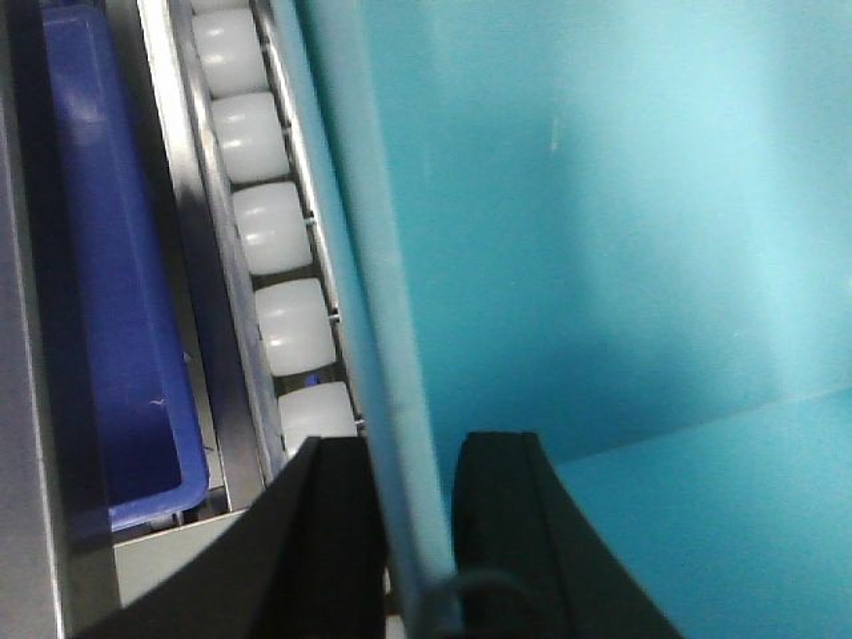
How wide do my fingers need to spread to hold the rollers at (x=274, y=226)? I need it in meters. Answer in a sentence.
The real width of the rollers at (x=274, y=226) is roughly 0.024 m.
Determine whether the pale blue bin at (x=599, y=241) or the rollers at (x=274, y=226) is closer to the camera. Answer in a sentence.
Between the pale blue bin at (x=599, y=241) and the rollers at (x=274, y=226), the lens is nearest to the pale blue bin.
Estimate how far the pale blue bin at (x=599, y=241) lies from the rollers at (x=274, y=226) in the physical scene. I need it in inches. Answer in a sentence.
The estimated distance from the pale blue bin at (x=599, y=241) to the rollers at (x=274, y=226) is 4.6 in.
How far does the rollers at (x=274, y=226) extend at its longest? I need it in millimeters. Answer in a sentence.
In real life, the rollers at (x=274, y=226) is about 34 mm long.
